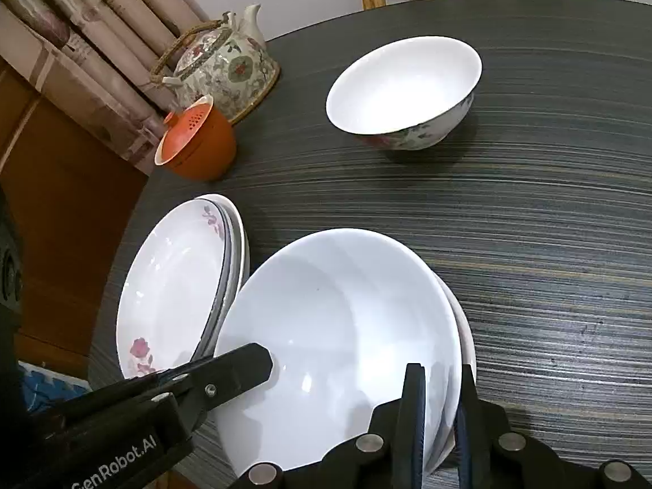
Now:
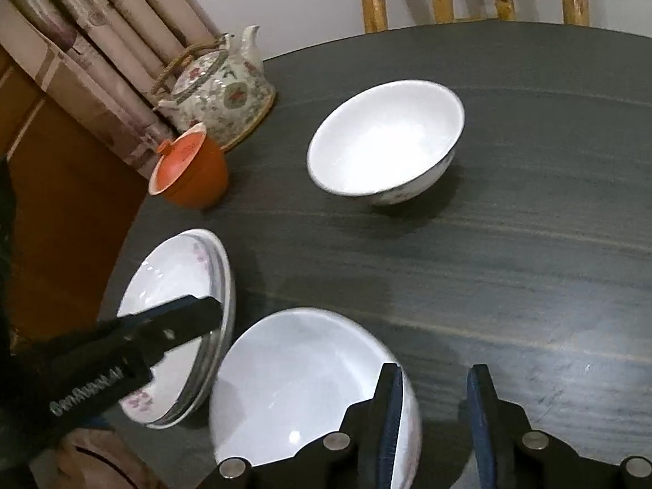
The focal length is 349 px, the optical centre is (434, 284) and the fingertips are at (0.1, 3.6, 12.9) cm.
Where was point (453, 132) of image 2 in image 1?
[472, 77]
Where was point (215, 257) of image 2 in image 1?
[226, 217]
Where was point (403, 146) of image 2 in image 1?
[422, 91]
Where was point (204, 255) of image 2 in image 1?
[215, 217]
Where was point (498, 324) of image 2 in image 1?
[530, 259]
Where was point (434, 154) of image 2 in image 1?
[455, 96]
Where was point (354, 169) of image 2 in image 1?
[374, 114]
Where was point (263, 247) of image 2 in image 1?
[276, 207]
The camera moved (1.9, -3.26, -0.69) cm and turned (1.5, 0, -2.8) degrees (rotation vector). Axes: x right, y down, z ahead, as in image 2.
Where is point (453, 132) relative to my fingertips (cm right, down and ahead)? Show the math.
Match in image 1: (472, 77)
Lens distortion: too large to triangulate
Depth by eye: about 21.6 cm
Right of the camera: about 1.3 cm
Down from the camera: about -10.1 cm
Offset = (right, down, depth) - fingertips = (1.3, -10.1, 21.6) - (0.1, 3.6, 12.9) = (1.2, -13.7, 8.7) cm
Between the fingers? no
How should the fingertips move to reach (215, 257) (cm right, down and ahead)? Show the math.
Match in image 1: (226, 217)
Lens distortion: too large to triangulate
Depth by eye: about 24.2 cm
Right of the camera: about -17.8 cm
Down from the camera: about -2.2 cm
Offset = (right, down, depth) - fingertips = (-17.8, -2.2, 24.2) - (0.1, 3.6, 12.9) = (-17.9, -5.8, 11.3) cm
Between the fingers? no
